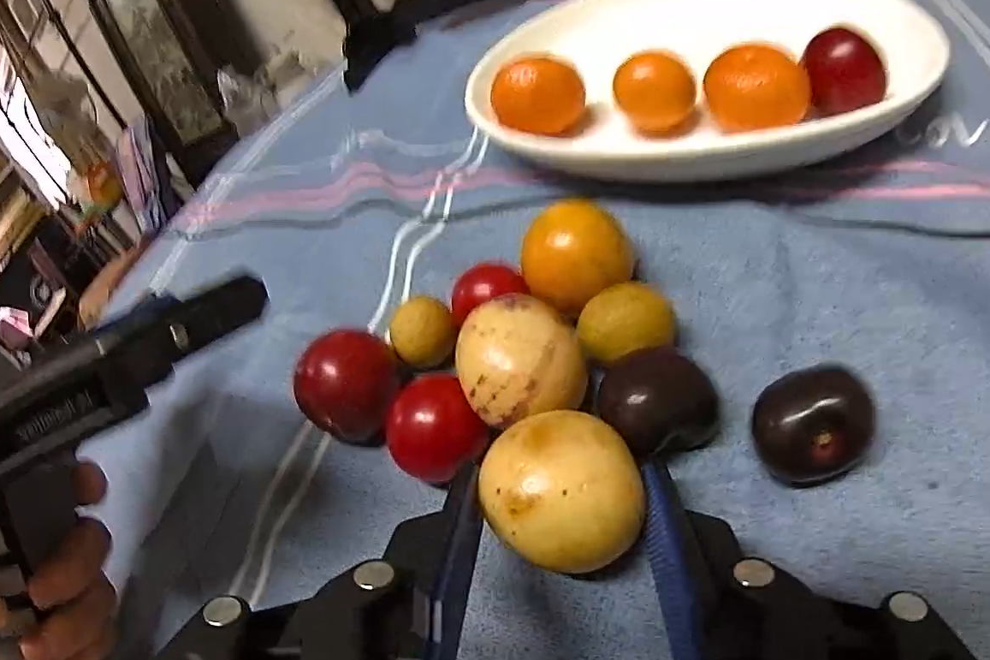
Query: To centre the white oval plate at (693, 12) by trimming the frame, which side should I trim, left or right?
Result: Left
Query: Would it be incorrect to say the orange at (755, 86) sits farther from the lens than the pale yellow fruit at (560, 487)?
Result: No
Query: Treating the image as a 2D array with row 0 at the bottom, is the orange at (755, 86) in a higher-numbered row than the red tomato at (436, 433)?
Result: Yes
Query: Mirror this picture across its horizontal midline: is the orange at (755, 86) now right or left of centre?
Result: Right
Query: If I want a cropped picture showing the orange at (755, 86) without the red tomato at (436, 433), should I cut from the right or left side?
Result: Left
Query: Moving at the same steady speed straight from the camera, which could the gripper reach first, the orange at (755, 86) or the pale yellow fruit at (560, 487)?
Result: The pale yellow fruit
